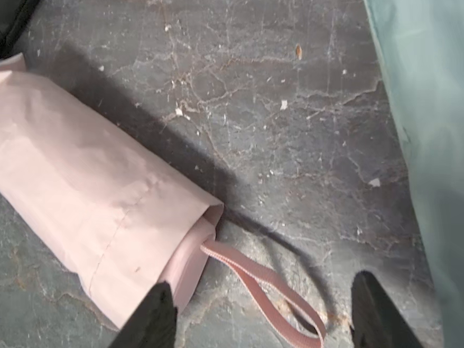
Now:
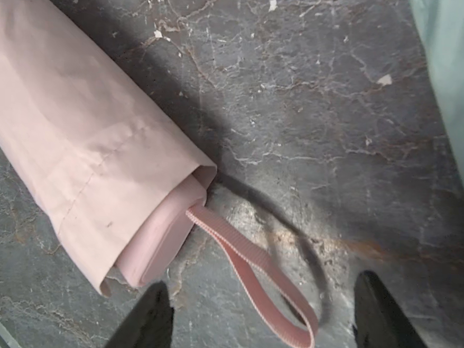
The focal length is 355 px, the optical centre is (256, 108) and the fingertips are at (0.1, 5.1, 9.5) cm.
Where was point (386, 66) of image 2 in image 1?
[376, 171]
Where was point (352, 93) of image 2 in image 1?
[347, 189]
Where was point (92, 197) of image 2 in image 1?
[119, 247]
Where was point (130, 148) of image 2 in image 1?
[148, 200]
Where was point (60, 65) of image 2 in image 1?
[77, 139]
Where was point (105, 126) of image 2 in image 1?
[124, 185]
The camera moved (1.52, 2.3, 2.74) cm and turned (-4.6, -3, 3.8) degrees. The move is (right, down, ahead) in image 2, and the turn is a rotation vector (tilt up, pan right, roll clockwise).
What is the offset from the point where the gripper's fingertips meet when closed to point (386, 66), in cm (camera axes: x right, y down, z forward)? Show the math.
Match in image 1: (376, 171)
Lens distortion: small, but non-square pixels can throw off triangulation
Depth: about 12.4 cm
Right of the camera = (x - centre x) * depth / focal length = (386 - 256) * 12.4 / 355 = 4.5 cm
Down from the camera = (y - centre y) * depth / focal length = (66 - 108) * 12.4 / 355 = -1.5 cm
Offset = (right, down, depth) - fingertips = (4.5, -1.5, 12.4) - (0.1, 5.1, 9.5) = (4.4, -6.6, 2.9) cm
Between the fingers? no
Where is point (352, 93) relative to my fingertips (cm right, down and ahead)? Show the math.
Match in image 1: (347, 189)
Lens distortion: small, but non-square pixels can throw off triangulation
Depth: about 13.0 cm
Right of the camera = (x - centre x) * depth / focal length = (352 - 256) * 13.0 / 355 = 3.5 cm
Down from the camera = (y - centre y) * depth / focal length = (93 - 108) * 13.0 / 355 = -0.5 cm
Offset = (right, down, depth) - fingertips = (3.5, -0.5, 13.0) - (0.1, 5.1, 9.5) = (3.4, -5.6, 3.5) cm
Between the fingers? no
